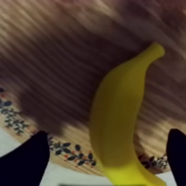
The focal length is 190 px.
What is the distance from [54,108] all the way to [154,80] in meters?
0.08

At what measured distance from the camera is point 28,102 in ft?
0.48

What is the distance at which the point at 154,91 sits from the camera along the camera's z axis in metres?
0.15

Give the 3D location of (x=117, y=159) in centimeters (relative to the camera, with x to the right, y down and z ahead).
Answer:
(1.7, 4.6, 12.9)

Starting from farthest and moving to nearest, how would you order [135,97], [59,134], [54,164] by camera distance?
1. [54,164]
2. [59,134]
3. [135,97]

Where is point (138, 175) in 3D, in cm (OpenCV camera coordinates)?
(3.5, 6.5, 13.9)

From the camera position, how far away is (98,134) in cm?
12.7

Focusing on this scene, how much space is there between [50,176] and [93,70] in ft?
0.46

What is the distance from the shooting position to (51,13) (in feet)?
0.39

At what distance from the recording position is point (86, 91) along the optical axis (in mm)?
145

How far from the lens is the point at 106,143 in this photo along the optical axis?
12.5 centimetres

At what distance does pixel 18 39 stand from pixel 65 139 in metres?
0.09

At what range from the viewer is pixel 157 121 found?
15.8 cm

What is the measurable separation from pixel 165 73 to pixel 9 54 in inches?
4.65

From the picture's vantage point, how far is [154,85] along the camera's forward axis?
0.14 m

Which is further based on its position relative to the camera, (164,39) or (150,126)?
(150,126)

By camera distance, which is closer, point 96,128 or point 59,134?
point 96,128
